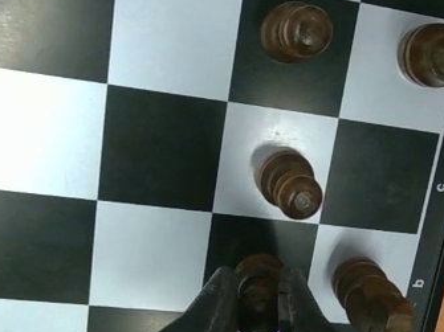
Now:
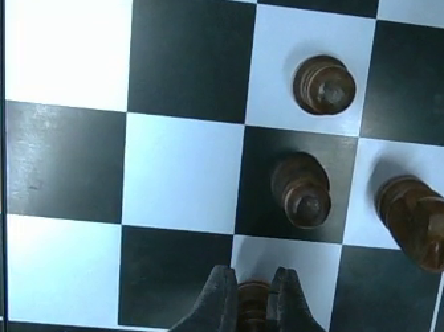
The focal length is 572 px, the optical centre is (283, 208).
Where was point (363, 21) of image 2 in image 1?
[326, 120]
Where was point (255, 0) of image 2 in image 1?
[225, 98]
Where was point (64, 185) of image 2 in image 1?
[31, 269]
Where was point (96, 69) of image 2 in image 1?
[67, 159]
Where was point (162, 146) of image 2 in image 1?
[131, 231]
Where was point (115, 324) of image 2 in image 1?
out of view
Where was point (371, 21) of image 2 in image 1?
[334, 120]
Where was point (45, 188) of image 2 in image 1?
[12, 272]
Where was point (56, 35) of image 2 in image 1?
[28, 126]
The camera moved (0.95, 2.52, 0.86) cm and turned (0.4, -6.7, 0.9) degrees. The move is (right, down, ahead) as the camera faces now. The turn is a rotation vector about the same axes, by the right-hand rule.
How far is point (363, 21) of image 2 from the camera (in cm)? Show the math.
Same point in image 1: (326, 120)
Lens distortion: small
Without the rotation = (326, 120) rotated by (-0.4, 6.7, -0.9) degrees = (393, 122)
Shift in y = 122 - 21 = 101 px
Pixels from centre = 122 - 208 = -86 px
Depth = (focal length · move down - pixels from centre · move ahead) / shift = (572 · 2.52 - (-86) · 0.86) / 101 = (1441.44 - (-73.96)) / 101 = 1515.4 / 101 = 15.0 cm
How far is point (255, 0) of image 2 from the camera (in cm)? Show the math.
Same point in image 1: (225, 98)
Lens distortion: small
Without the rotation = (225, 98) rotated by (-0.4, 6.7, -0.9) degrees = (290, 103)
Shift in y = 103 - 0 = 103 px
Pixels from centre = 103 - 208 = -105 px
Depth = (focal length · move down - pixels from centre · move ahead) / shift = (572 · 2.52 - (-105) · 0.86) / 103 = (1441.44 - (-90.3)) / 103 = 1531.74 / 103 = 14.9 cm
